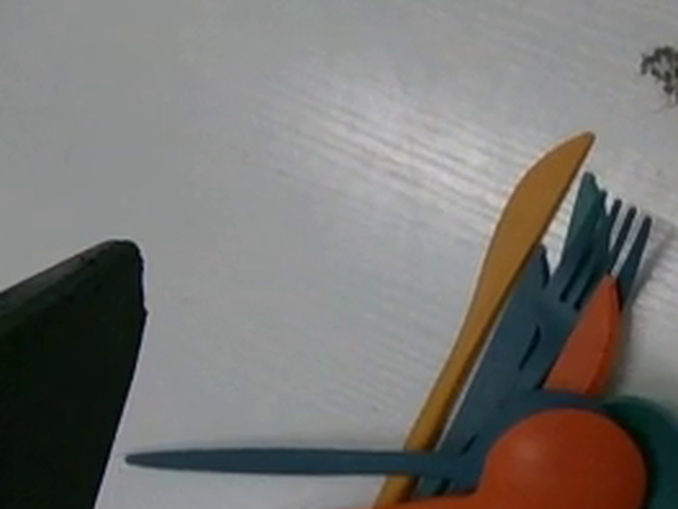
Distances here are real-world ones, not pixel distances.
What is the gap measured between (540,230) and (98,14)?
0.194m

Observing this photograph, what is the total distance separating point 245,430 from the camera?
0.344 meters

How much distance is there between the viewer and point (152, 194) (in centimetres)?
36.9

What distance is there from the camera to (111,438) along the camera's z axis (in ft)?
0.479

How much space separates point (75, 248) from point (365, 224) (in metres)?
0.117

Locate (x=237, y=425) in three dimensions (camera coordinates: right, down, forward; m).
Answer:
(-0.032, 0.055, 0.346)

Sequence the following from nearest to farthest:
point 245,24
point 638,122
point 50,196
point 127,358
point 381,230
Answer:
1. point 127,358
2. point 638,122
3. point 381,230
4. point 245,24
5. point 50,196

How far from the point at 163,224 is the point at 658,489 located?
0.623 feet

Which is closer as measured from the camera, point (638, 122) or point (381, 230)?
point (638, 122)

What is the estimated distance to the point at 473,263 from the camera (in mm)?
310

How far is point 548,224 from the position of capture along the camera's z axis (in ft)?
0.983

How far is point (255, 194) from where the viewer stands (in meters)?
0.349

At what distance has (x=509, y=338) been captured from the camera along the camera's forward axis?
0.300 metres

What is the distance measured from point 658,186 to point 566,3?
0.064 m

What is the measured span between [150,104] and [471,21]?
0.125 meters

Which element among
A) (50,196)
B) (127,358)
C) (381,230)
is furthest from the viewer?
(50,196)

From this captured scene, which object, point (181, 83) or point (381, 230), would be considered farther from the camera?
point (181, 83)

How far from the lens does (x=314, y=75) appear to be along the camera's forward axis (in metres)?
0.341

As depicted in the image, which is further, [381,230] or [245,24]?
[245,24]

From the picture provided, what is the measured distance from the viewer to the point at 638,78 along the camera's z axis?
0.289 m

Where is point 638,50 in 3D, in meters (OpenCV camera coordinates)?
(0.089, -0.061, 0.289)

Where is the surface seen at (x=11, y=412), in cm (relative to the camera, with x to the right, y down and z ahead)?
(-3.5, 1.6, 11.5)

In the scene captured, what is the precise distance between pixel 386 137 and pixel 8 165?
0.159 metres
